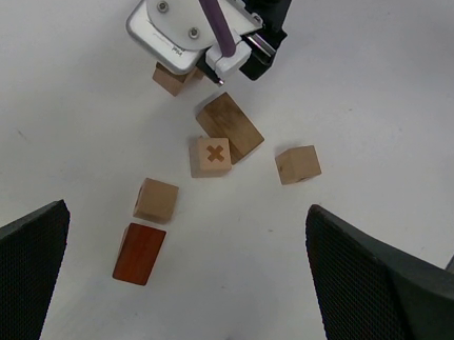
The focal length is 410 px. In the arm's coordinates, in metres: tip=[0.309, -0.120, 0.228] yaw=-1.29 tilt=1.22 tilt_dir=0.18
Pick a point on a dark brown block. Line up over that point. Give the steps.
Dark brown block: pixel (142, 240)
Where the gripper would land: (128, 259)
Gap right in the image ~ 0.010 m
Gap up in the image ~ 0.015 m
Image right, in the arm's axes = (cos(yaw), sin(yaw)) = (cos(-1.29), sin(-1.29)) = (0.277, -0.961)
Image up, in the arm's axes = (-sin(yaw), cos(yaw)) = (0.961, 0.277)
Move = gap right * image right + gap up * image up = 0.010 * (0.277, -0.961) + 0.015 * (0.961, 0.277) = (0.017, -0.005) m
New position = tip + move = (0.309, -0.120) + (0.017, -0.005) = (0.326, -0.125) m
Length of the move = sqrt(0.017**2 + (-0.005)**2) = 0.018 m
Lined up to begin with (within 0.02 m)? 0.018 < 0.02, so yes
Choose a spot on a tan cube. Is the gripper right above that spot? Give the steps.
Tan cube: pixel (297, 163)
Where the gripper would land: (128, 259)
Gap right in the image ~ 0.153 m
Gap up in the image ~ 0.093 m
Image right, in the arm's axes = (cos(yaw), sin(yaw)) = (cos(-1.29), sin(-1.29)) = (0.277, -0.961)
Image up, in the arm's axes = (-sin(yaw), cos(yaw)) = (0.961, 0.277)
Move = gap right * image right + gap up * image up = 0.153 * (0.277, -0.961) + 0.093 * (0.961, 0.277) = (0.132, -0.121) m
New position = tip + move = (0.309, -0.120) + (0.132, -0.121) = (0.441, -0.241) m
Length of the move = sqrt(0.132**2 + (-0.121)**2) = 0.179 m
Lined up (within 0.02 m)? 0.179 >= 0.02, so no
